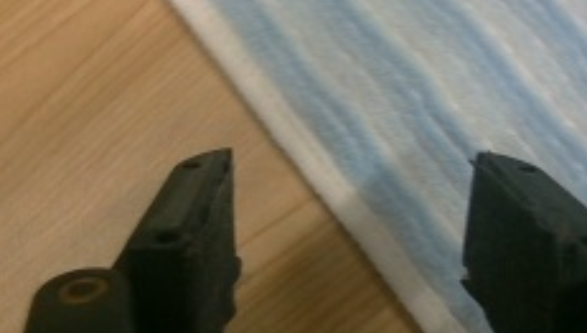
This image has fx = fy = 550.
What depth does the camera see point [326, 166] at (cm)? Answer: Roughly 13.3 cm
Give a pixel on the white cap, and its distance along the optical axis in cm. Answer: Can't see any white cap
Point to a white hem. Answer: [362, 214]
